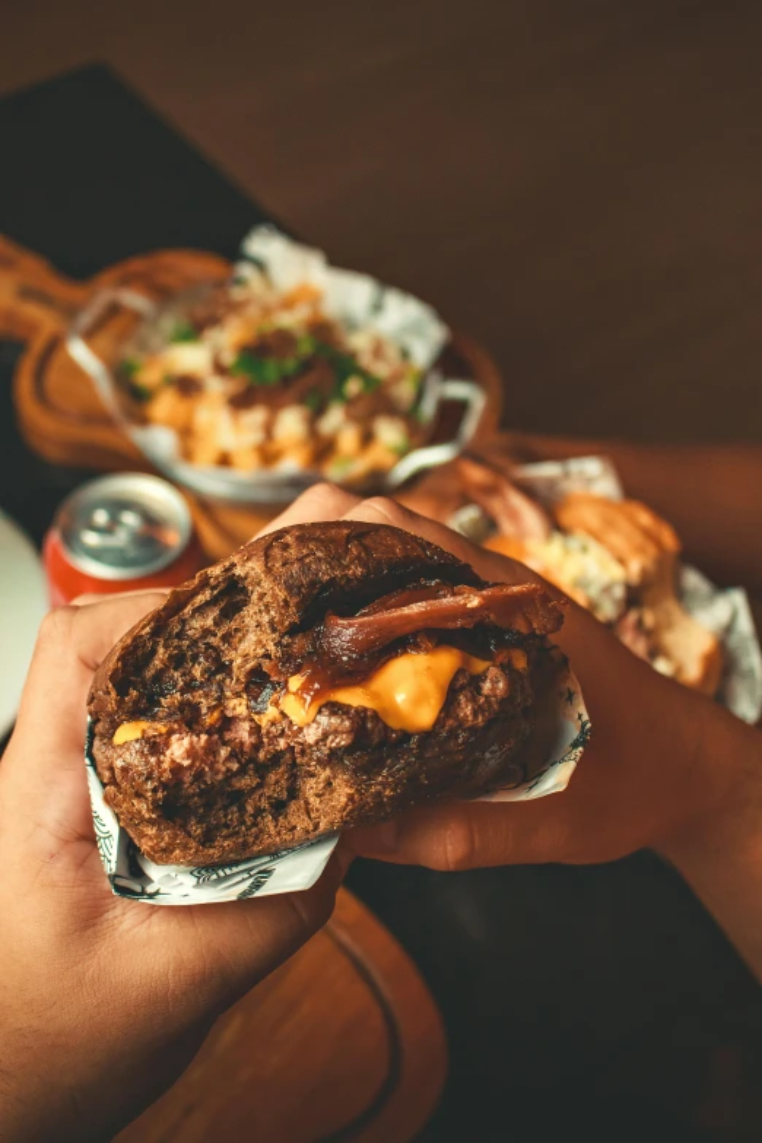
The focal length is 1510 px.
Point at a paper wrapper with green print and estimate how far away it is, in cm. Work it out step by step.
Pixel: (313, 856)
Endpoints: (111, 886), (589, 733)
Apparent size = sqrt((589 - 111)^2 + (886 - 733)^2) = 502 px
Physical size ≈ 13.5 cm
Distance = focal length * physical size / apparent size = 1510 * 13.5 / 502 = 40.6 cm
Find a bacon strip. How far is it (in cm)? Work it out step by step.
Pixel: (443, 616)
Endpoints: (320, 640), (553, 602)
Apparent size = sqrt((553 - 320)^2 + (640 - 602)^2) = 236 px
Physical size ≈ 6.1 cm
Distance = focal length * physical size / apparent size = 1510 * 6.1 / 236 = 39.0 cm
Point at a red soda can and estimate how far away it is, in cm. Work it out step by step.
Pixel: (120, 539)
Endpoints: (44, 559), (191, 520)
Apparent size = sqrt((191 - 44)^2 + (559 - 520)^2) = 152 px
Physical size ≈ 5.9 cm
Distance = focal length * physical size / apparent size = 1510 * 5.9 / 152 = 58.6 cm
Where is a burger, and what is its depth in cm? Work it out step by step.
Pixel: (317, 692)
Endpoints: (94, 758), (558, 622)
Apparent size = sqrt((558 - 94)^2 + (758 - 622)^2) = 484 px
Physical size ≈ 12.5 cm
Distance = focal length * physical size / apparent size = 1510 * 12.5 / 484 = 39.0 cm
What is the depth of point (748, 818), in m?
0.538
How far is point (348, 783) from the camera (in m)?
0.387
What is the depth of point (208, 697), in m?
0.398
